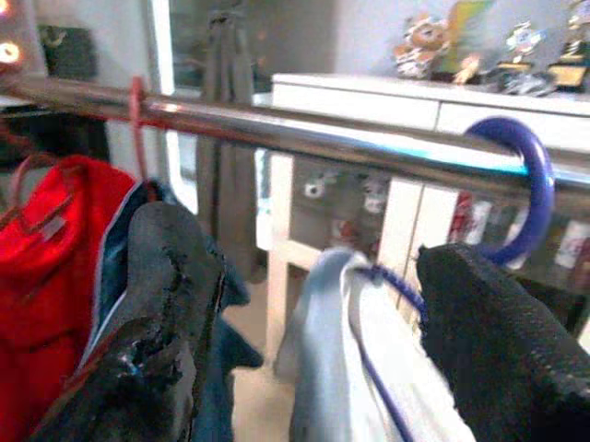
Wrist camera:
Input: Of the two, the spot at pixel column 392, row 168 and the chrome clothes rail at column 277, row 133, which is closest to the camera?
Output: The spot at pixel column 392, row 168.
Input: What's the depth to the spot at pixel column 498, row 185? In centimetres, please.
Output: 12.0 centimetres.
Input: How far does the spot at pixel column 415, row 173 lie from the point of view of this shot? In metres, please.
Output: 0.136 metres.
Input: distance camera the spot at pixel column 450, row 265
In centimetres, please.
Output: 8.7 centimetres.
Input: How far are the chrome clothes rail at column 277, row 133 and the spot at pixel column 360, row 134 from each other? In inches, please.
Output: 1.5 inches.
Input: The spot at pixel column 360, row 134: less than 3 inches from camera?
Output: No.
